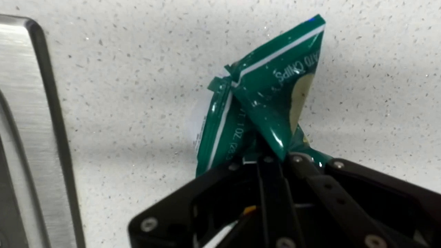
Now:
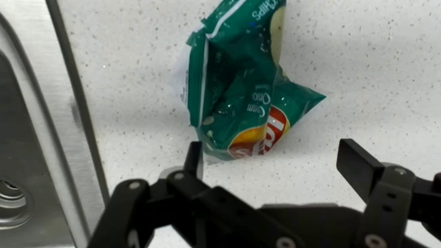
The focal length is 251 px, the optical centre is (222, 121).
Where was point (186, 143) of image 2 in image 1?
hidden
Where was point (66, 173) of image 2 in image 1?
[43, 236]
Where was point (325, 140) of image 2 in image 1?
hidden
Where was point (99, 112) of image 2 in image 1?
[85, 175]
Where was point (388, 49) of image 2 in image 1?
[385, 125]
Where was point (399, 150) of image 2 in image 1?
hidden
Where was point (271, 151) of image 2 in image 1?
hidden
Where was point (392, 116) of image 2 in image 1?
hidden
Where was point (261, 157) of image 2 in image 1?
hidden
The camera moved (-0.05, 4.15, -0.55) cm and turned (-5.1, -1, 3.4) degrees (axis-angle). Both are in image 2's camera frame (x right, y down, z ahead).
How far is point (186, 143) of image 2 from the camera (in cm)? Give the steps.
In image 1: hidden, so can't triangulate
Estimated depth ≈ 25.0 cm
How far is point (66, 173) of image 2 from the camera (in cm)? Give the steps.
In image 1: (43, 236)
Lens distortion: small
Corrected for the turn = (43, 236) rotated by (5.1, 1, -3.4) degrees = (62, 218)
Disparity in y = 218 - 173 = 45 px
Pixels from centre = 218 - 121 = 97 px
Depth = (focal length * move down - pixels from centre * move ahead) / disparity = (251 * 4.15 - 97 * (-0.55)) / 45 = (1041.65 - (-53.35)) / 45 = 1095 / 45 = 24.3 cm
